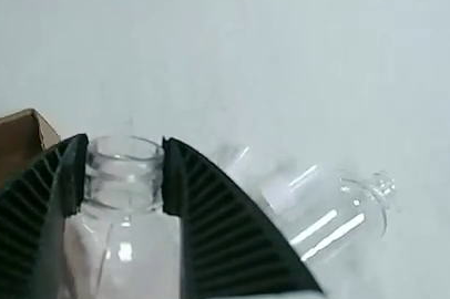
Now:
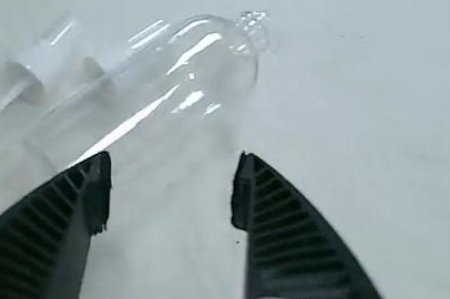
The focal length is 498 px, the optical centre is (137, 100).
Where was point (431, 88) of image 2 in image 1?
out of view
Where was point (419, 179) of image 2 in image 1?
out of view
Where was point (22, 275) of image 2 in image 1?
on the gripper
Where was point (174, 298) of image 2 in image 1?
out of view
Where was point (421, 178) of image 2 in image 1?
out of view
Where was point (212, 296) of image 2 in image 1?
out of view
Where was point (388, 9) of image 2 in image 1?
out of view
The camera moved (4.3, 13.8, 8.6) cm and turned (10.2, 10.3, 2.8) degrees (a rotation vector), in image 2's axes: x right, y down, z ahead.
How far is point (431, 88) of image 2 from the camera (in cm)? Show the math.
In image 1: out of view, so can't triangulate
Depth ≈ 22.6 cm
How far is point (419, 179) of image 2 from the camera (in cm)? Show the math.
In image 1: out of view, so can't triangulate
Depth ≈ 20.2 cm
